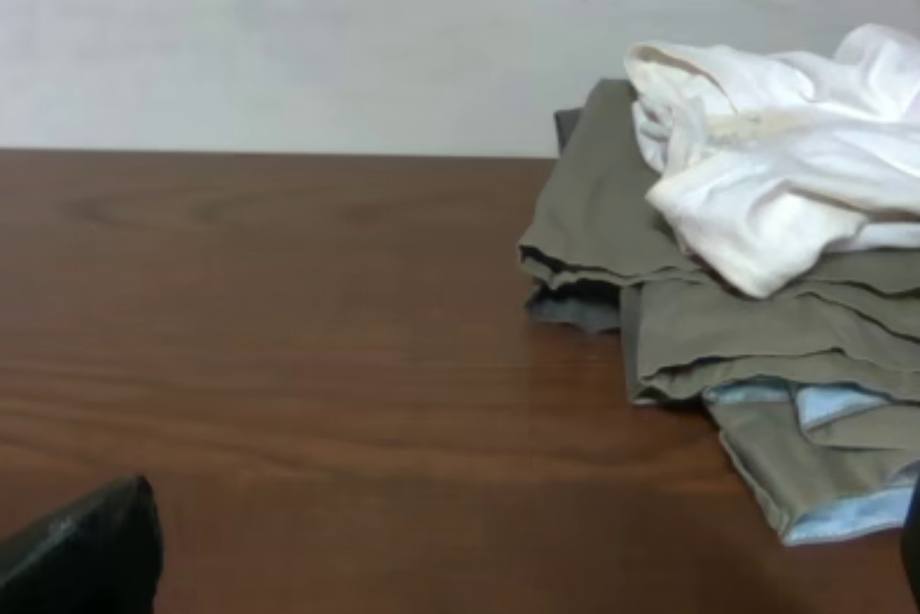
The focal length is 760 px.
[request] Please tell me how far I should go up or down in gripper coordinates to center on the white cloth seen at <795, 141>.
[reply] The gripper should go 1.2 in down.
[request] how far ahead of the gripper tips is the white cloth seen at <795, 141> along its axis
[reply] 11.4 in in the pointing direction.
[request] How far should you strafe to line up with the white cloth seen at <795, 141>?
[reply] About 5.1 in to the right.
